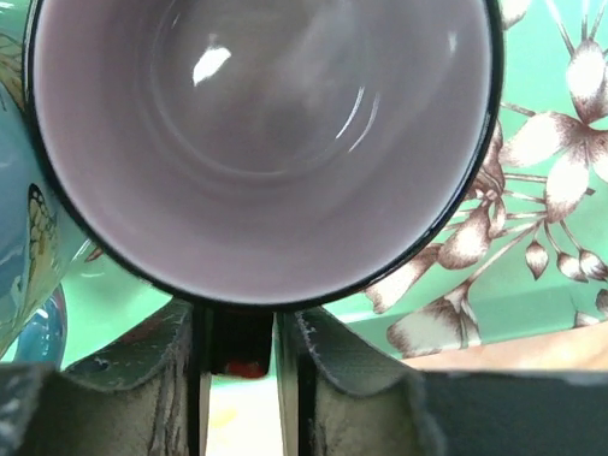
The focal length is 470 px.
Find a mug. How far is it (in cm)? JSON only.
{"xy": [275, 89], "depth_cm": 15.3}
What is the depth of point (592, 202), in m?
0.188
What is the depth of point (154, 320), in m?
0.098
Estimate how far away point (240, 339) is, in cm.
11.9
